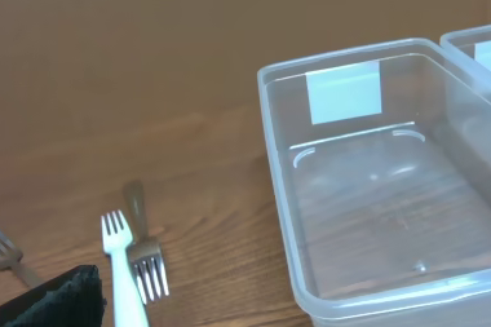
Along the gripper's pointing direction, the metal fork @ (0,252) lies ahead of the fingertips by 229 mm.
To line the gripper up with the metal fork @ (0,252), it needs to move 285 mm to the left.
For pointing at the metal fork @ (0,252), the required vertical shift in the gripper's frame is down.
